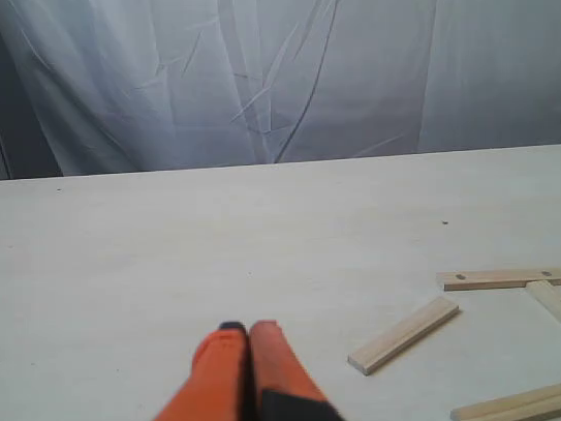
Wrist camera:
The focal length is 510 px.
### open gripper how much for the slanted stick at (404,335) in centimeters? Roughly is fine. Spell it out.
Two centimetres.

